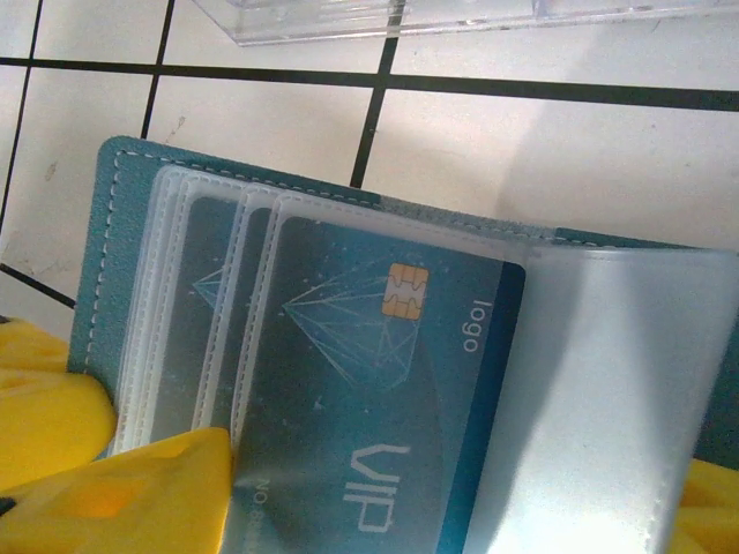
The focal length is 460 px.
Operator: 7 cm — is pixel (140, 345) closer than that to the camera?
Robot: No
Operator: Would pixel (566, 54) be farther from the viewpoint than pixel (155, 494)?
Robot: Yes
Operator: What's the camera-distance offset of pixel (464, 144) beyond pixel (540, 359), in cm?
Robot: The extra depth of pixel (464, 144) over pixel (540, 359) is 4.1 cm.
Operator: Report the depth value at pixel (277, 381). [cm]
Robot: Measured from the camera, pixel (277, 381) is 8.5 cm away.
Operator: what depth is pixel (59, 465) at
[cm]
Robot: From the viewpoint of this photo, pixel (59, 465) is 8.6 cm away.
